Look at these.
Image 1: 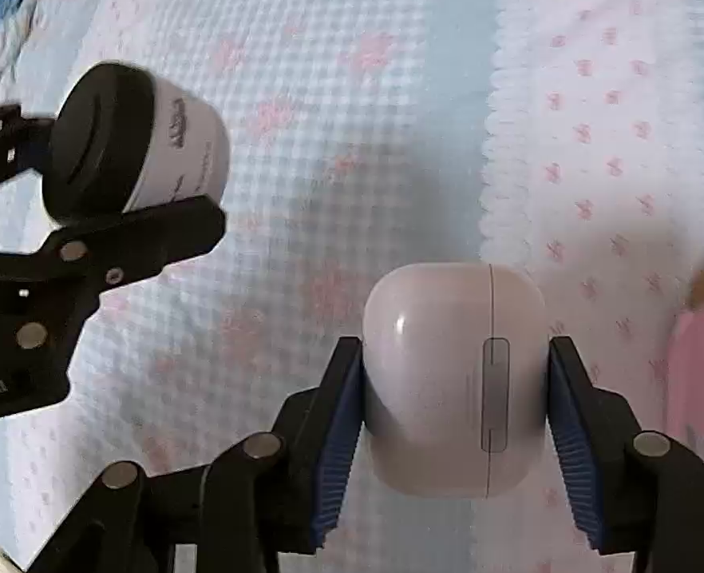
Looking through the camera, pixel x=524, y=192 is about 13.1 inches away.
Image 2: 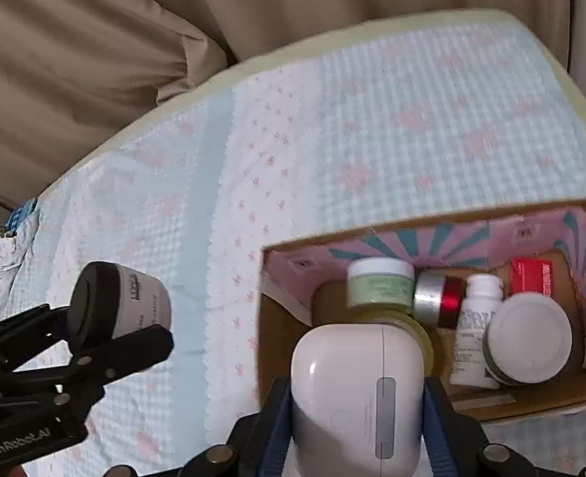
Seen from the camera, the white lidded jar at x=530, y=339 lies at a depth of 7.7 inches.
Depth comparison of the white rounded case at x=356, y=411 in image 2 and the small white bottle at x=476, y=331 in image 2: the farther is the small white bottle.
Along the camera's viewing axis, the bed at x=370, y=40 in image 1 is 15.6 inches out.
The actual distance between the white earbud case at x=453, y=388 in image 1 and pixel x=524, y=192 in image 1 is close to 10.0 inches.
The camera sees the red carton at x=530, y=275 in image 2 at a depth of 10.3 inches.
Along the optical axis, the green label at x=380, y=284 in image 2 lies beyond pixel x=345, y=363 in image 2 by 7.9 inches.
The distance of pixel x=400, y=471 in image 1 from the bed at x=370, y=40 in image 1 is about 15.0 inches.
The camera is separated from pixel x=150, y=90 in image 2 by 34.3 inches.
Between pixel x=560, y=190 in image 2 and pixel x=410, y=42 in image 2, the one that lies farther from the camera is pixel x=410, y=42 in image 2.
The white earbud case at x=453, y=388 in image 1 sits 4.6 inches from the camera.
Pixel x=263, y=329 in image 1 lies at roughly 15.3 inches from the camera.
